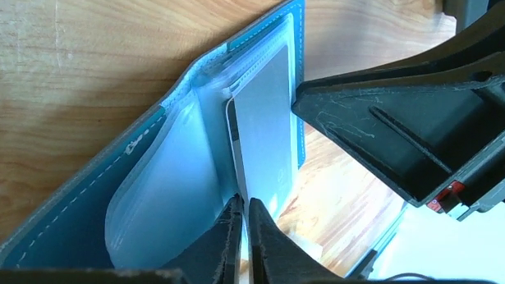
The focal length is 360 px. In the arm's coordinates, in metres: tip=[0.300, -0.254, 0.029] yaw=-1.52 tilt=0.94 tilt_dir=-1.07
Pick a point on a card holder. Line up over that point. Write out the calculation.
Card holder: at (58, 239)
Spot straight below the gripper: (203, 183)
Error right in the image ≈ -0.068 m
Error up in the image ≈ 0.022 m (measured in the arm's xy plane; from this camera angle, the point appears below the landing spot)
Image right, in the arm's axes = (cos(yaw), sin(yaw)) = (cos(-1.52), sin(-1.52)) = (0.051, -0.999)
Image up, in the arm's axes = (-sin(yaw), cos(yaw)) = (0.999, 0.051)
Move = error right · image right + error up · image up = -0.068 · (0.051, -0.999) + 0.022 · (0.999, 0.051) = (0.019, 0.069) m
New position = tip + move = (0.300, -0.254) + (0.019, 0.069) = (0.319, -0.185) m
Distance to move = √(0.019² + 0.069²) = 0.072 m
Lined up already (within 0.02 m)? 0.072 ≥ 0.02, so no
